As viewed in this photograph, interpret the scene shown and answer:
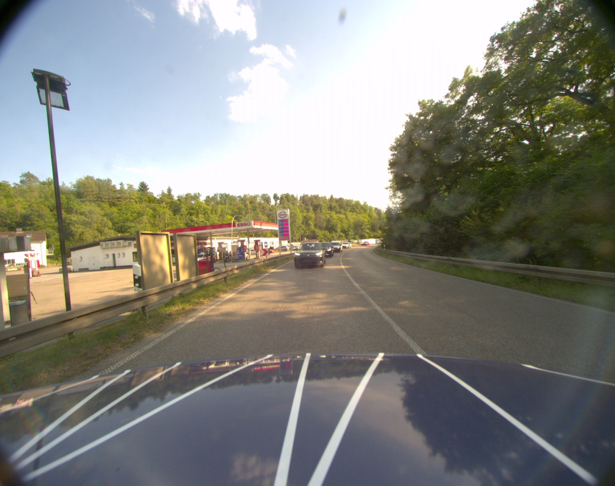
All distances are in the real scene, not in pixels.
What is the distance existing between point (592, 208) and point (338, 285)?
28.9ft

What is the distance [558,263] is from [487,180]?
11754 millimetres

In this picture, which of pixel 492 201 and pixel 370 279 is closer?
pixel 370 279

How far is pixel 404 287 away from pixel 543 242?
6.10 meters

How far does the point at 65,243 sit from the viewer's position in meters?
69.5

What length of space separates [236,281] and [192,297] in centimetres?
290

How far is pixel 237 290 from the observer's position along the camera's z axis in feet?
26.5

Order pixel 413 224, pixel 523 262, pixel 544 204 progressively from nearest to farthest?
pixel 544 204 → pixel 523 262 → pixel 413 224

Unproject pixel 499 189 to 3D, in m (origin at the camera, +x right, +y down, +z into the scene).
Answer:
(13.90, -4.07, 15.74)

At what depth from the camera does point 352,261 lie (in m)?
18.4

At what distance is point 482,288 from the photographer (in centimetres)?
738

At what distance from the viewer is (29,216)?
6484cm

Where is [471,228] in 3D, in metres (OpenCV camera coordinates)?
(9.16, -0.95, 12.17)

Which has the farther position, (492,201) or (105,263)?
(105,263)

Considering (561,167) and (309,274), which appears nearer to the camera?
(309,274)

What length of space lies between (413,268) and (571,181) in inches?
289

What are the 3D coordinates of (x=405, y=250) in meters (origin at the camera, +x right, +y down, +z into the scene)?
(9.76, 0.46, 21.80)

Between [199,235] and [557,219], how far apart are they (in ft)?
131

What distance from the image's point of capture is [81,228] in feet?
197

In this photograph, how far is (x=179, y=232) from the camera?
104ft

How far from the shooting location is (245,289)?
27.0 feet

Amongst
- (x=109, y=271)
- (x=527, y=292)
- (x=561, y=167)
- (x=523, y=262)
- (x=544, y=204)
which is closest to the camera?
(x=527, y=292)

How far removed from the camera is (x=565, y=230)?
24.2 feet
